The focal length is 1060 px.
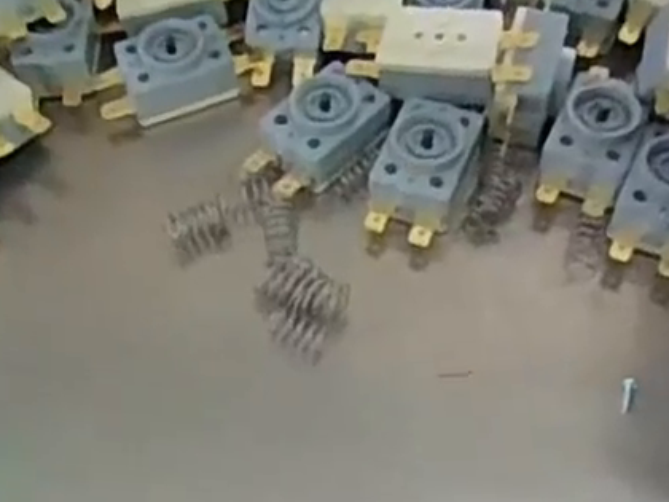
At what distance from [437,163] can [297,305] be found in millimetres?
63

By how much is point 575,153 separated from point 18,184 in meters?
0.189

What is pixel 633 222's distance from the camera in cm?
32.2

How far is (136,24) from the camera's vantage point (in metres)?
0.378

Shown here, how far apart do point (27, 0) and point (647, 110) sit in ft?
0.678

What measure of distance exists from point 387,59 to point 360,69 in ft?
0.042

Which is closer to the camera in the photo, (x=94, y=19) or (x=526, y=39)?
(x=526, y=39)

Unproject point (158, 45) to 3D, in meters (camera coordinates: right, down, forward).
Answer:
(-0.060, -0.071, 0.361)

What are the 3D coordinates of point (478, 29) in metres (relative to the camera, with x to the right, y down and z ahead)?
(0.046, -0.071, 0.340)

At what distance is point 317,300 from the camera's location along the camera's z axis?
1.024 ft

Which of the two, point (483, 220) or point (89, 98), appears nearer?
point (483, 220)

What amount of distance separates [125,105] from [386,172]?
0.098 meters

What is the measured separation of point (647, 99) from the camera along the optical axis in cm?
33.6

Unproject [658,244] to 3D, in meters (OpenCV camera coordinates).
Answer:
(0.096, -0.002, 0.320)

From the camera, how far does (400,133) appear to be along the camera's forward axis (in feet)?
1.090

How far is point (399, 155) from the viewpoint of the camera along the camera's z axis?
330mm

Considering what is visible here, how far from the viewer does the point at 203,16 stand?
14.50 inches

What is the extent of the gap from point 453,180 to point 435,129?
1.8 cm

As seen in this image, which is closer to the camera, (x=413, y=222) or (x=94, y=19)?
(x=413, y=222)

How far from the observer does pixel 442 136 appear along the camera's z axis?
33.3 cm

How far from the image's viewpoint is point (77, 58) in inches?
14.49
